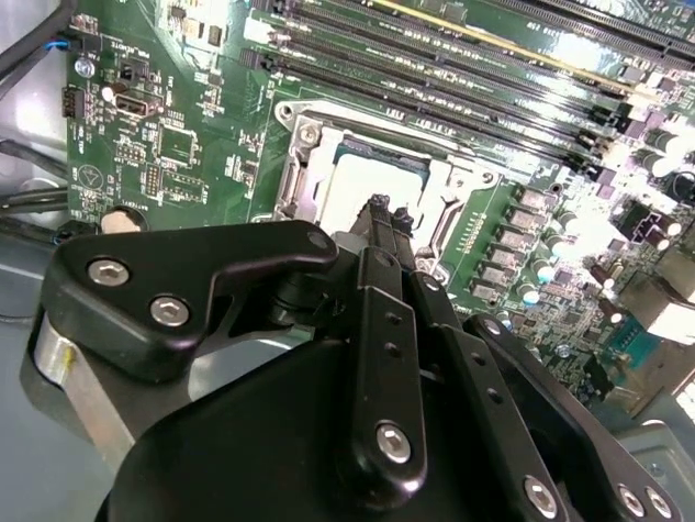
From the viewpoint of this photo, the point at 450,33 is 0.17 m away.
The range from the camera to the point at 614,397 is 0.22 m.
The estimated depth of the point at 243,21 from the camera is 0.17 m.
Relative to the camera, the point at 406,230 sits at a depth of 0.15 m.
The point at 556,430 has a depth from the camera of 0.09 m.
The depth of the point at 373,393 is 0.07 m.
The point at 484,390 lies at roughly 0.08 m from the camera.
